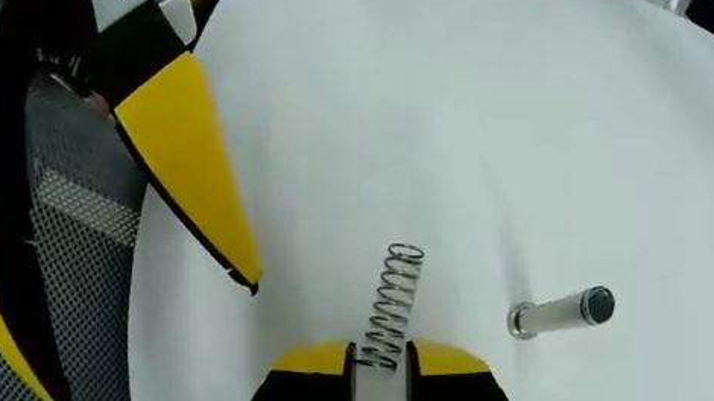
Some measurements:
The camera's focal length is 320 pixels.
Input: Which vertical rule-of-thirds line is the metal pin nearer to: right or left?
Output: right
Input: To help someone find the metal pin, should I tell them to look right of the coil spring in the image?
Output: yes
